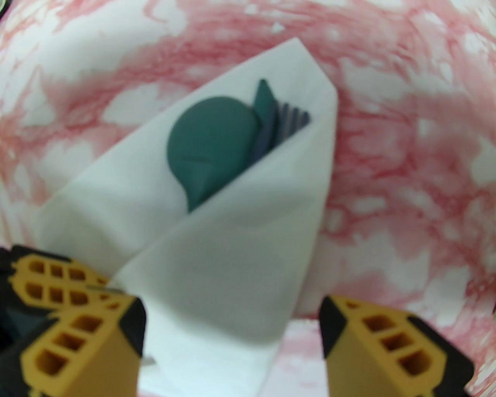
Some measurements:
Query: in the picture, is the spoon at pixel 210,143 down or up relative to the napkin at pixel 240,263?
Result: up
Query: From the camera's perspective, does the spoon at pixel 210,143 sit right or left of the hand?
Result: left
